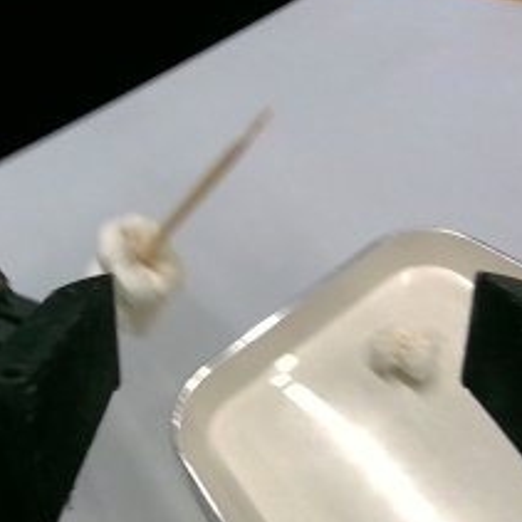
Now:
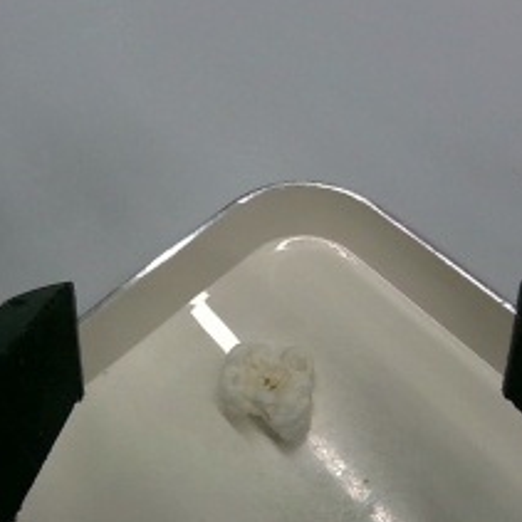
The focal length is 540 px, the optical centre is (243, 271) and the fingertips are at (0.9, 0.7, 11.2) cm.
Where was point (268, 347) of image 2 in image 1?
[403, 325]
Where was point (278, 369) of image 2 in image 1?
[411, 338]
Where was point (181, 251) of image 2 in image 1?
[341, 272]
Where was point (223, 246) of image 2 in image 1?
[368, 272]
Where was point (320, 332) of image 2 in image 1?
[439, 321]
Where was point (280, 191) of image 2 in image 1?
[405, 233]
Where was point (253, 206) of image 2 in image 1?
[386, 245]
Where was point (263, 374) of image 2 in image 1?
[400, 341]
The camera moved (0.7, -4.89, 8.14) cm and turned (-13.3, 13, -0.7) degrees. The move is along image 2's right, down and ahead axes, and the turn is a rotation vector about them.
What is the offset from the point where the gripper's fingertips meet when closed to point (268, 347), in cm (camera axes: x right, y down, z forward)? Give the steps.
Match in image 1: (403, 325)
Lens distortion: small
Corrected for the turn = (403, 325) rotated by (13.3, -13, 0.7) degrees = (276, 200)
Shift in y = 200 - 347 = -147 px
Pixels from centre = 200 - 271 = -71 px
Depth = (focal length · move down - pixels from centre · move ahead) / shift = (540 · (-4.89) - (-71) · 8.14) / (-147) = (-2640.6 - (-577.94)) / (-147) = -2062.66 / (-147) = 14.0 cm
Right of the camera = (x - centre x) · depth / focal length = (268 - 243) · 14.0 / 540 = 0.6 cm
Down from the camera = (y - centre y) · depth / focal length = (347 - 271) · 14.0 / 540 = 2.0 cm
From the fingertips = (right, down, depth) - fingertips = (0.6, 2.0, 14.0) - (0.9, 0.7, 11.2) = (-0.3, 1.3, 2.8) cm
Between the fingers? no
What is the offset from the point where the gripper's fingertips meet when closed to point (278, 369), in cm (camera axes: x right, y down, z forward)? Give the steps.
Match in image 1: (411, 338)
Lens distortion: small
Corrected for the turn = (411, 338) rotated by (13.3, -13, 0.7) degrees = (283, 213)
Shift in y = 213 - 369 = -156 px
Pixels from centre = 213 - 271 = -58 px
Depth = (focal length · move down - pixels from centre · move ahead) / shift = (540 · (-4.89) - (-58) · 8.14) / (-156) = (-2640.6 - (-472.12)) / (-156) = -2168.48 / (-156) = 13.9 cm
Right of the camera = (x - centre x) · depth / focal length = (278 - 243) · 13.9 / 540 = 0.9 cm
Down from the camera = (y - centre y) · depth / focal length = (369 - 271) · 13.9 / 540 = 2.5 cm
From the fingertips = (right, down, depth) - fingertips = (0.9, 2.5, 13.9) - (0.9, 0.7, 11.2) = (0.0, 1.8, 2.7) cm
Between the fingers? no
